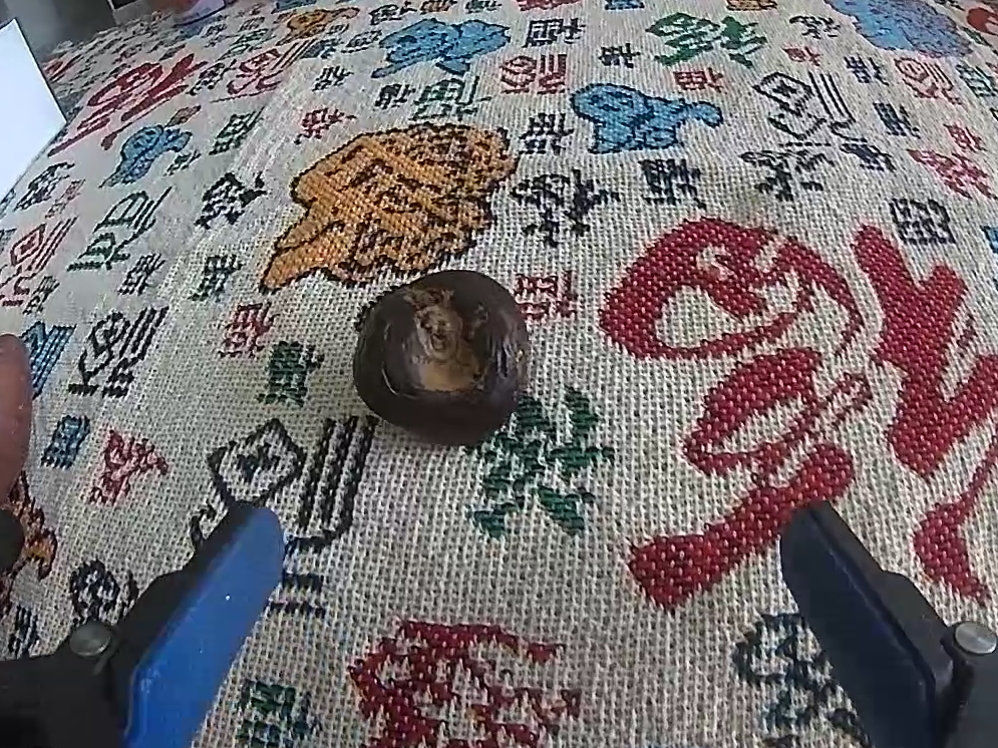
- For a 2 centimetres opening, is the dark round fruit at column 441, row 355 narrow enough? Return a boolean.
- false
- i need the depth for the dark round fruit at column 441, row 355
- Estimated at 14 centimetres.
